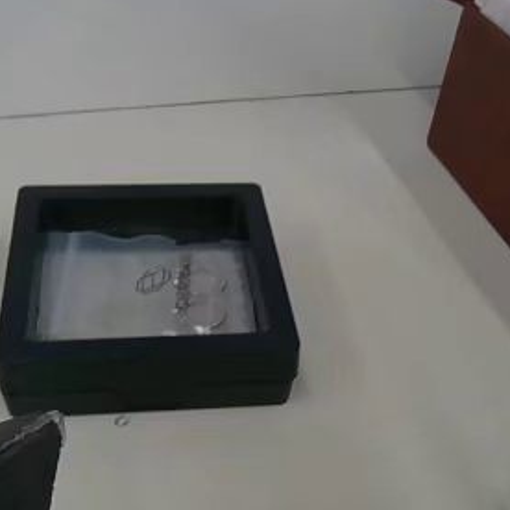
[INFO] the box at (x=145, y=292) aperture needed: 7 centimetres
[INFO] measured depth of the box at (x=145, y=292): 20 centimetres
